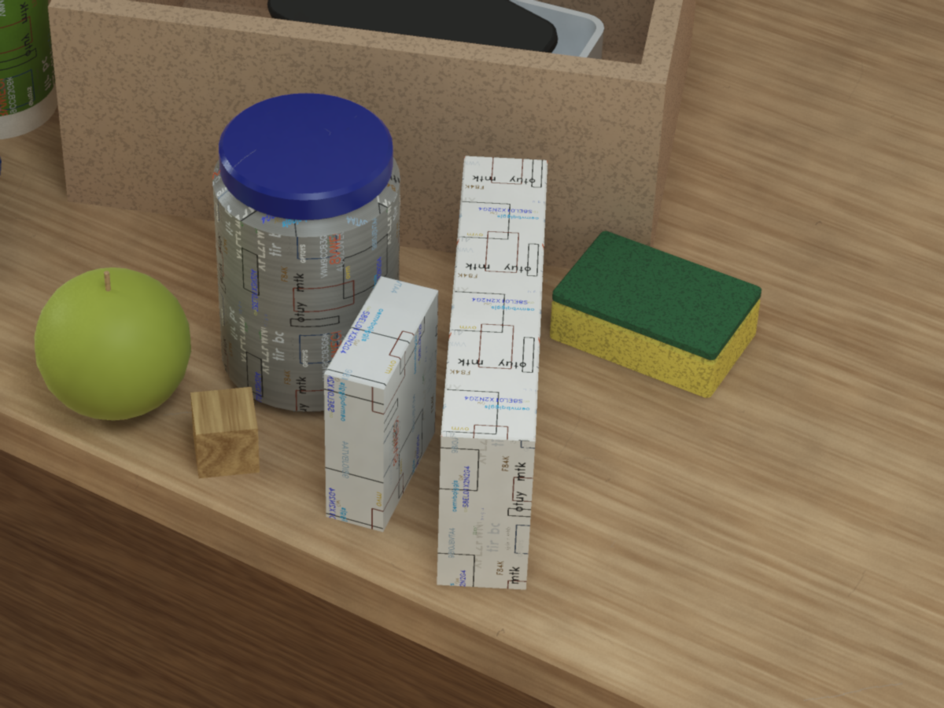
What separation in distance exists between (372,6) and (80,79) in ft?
0.523

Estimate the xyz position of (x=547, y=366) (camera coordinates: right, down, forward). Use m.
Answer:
(0.036, 0.006, 1.215)

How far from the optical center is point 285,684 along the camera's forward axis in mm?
1852

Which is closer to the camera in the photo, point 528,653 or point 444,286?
point 528,653

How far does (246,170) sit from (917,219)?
384 mm

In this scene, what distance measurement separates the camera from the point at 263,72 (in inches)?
48.09

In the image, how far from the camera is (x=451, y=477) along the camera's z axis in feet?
3.482

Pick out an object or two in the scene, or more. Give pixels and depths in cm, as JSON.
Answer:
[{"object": "jar", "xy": [300, 238], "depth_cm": 110.8}, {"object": "sponge", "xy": [655, 313], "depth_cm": 119.9}]

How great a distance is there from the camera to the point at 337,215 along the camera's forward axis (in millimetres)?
1108

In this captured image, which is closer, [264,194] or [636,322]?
[264,194]

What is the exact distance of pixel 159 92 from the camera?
1241 millimetres

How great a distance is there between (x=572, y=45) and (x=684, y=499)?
319 millimetres

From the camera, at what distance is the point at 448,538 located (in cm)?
108.6

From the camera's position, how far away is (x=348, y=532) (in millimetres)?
1129

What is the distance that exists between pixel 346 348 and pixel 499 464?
0.088m

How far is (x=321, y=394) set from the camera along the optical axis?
1.172 metres

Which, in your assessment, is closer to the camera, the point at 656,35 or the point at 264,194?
the point at 264,194

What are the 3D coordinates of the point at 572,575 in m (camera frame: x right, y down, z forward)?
(0.044, 0.098, 1.114)
